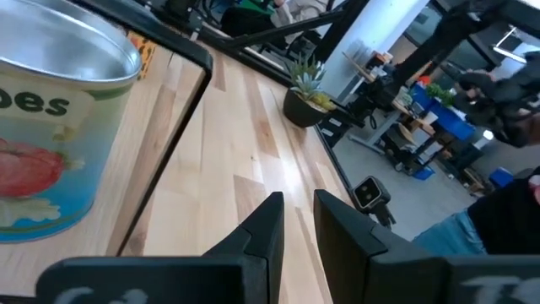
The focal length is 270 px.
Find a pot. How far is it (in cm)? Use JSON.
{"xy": [302, 114], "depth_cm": 57.5}
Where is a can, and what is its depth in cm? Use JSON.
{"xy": [70, 58], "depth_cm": 10.9}
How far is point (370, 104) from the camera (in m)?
0.87
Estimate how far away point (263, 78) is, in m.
0.72
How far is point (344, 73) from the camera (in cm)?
379.0
